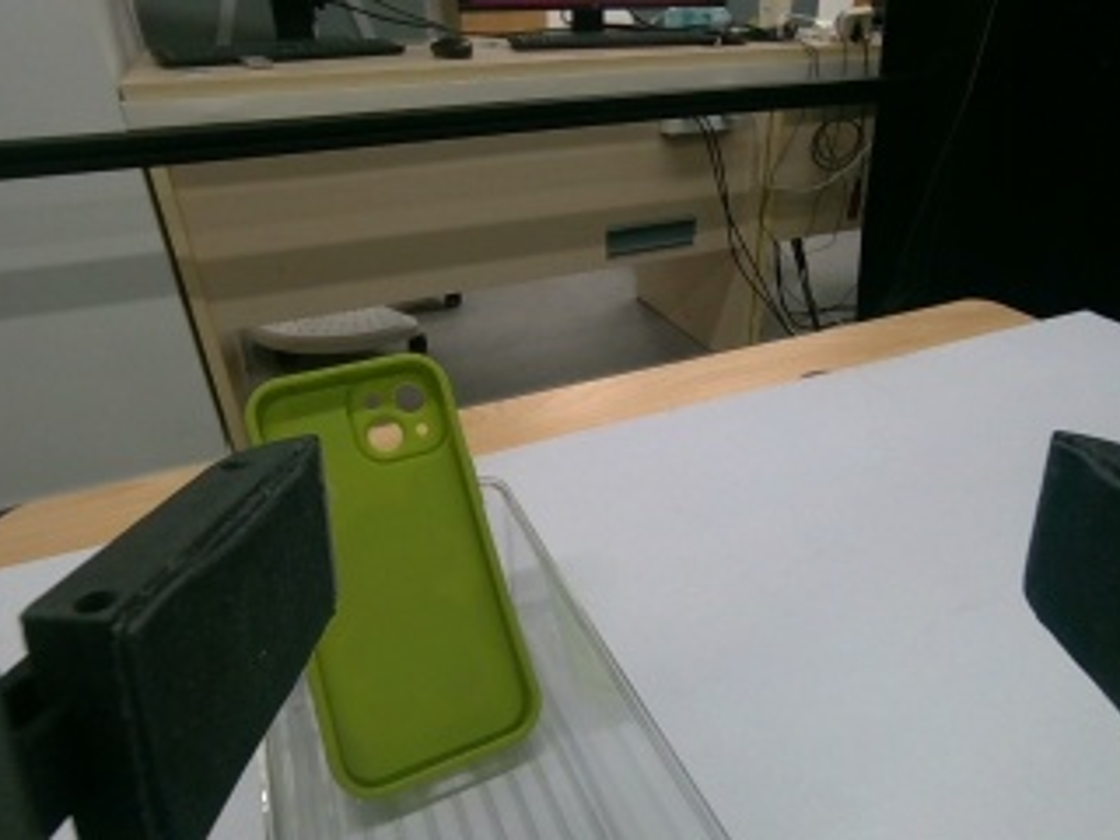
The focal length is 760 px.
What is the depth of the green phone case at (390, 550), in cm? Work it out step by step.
Real span ≈ 15.2 cm
Edges: (347, 365), (443, 771)
Span in pixels = sqrt((443 - 347)^2 + (771 - 365)^2) = 417 px
Depth = focal length * real span / span in pixels = 760 * 15.2 / 417 = 27.7 cm
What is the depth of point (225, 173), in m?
1.257
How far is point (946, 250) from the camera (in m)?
1.508
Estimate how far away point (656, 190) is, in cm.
158.5
